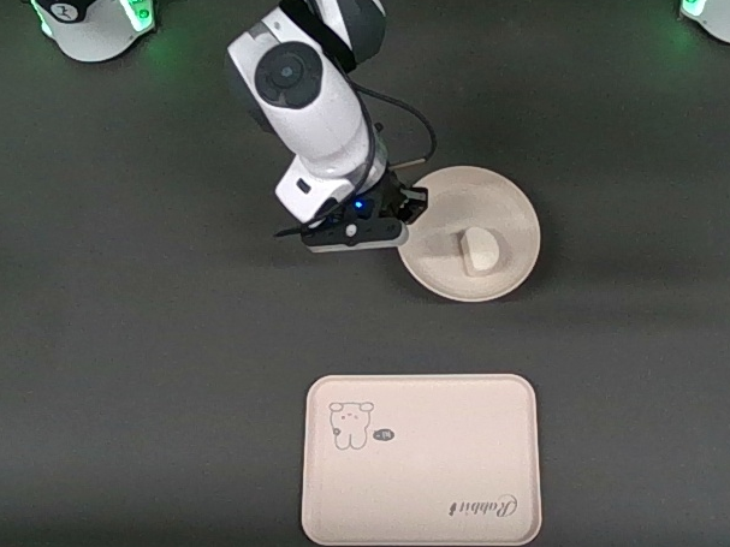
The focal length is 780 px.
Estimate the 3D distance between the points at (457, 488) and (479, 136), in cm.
52.3
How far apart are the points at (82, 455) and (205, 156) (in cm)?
46.6
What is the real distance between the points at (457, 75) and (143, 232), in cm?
53.3
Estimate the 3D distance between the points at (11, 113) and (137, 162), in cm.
23.2
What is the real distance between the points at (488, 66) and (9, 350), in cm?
82.4
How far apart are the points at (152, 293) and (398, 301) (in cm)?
35.4
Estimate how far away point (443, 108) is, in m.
1.203
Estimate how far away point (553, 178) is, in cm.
116.2
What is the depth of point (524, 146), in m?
1.183
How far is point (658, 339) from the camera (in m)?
1.067
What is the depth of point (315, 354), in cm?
108.5
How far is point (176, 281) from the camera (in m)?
1.130
